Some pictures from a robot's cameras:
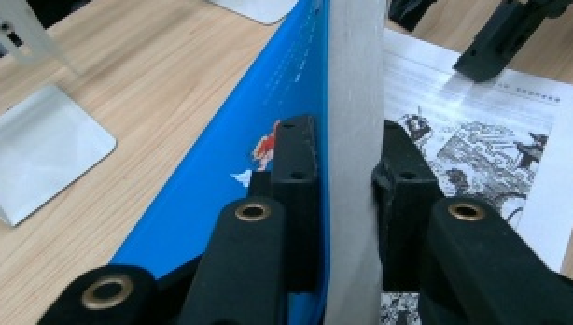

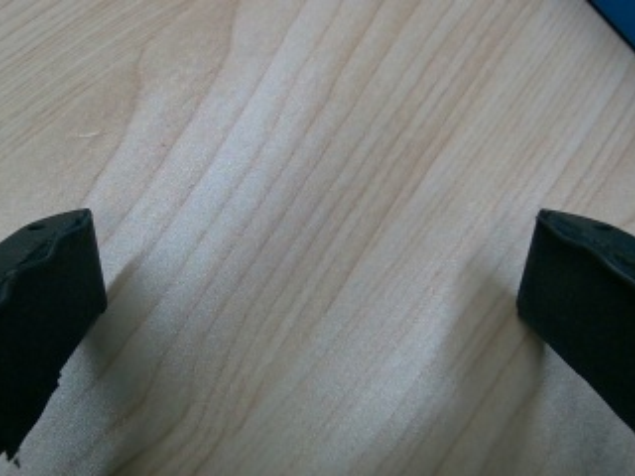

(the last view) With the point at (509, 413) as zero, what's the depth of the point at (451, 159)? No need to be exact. around 22 mm
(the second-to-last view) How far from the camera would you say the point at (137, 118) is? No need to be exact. around 309 mm
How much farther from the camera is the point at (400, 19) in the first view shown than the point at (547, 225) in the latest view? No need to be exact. 162 mm
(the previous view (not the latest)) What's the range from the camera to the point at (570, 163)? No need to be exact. around 196 mm
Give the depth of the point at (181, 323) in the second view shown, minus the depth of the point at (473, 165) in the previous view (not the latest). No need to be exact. -115 mm
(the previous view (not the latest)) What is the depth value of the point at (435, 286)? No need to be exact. around 75 mm
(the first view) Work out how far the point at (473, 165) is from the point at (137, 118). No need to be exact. around 235 mm
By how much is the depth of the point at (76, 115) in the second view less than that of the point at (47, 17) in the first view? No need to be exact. 1871 mm
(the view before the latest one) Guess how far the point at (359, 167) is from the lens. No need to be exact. around 91 mm
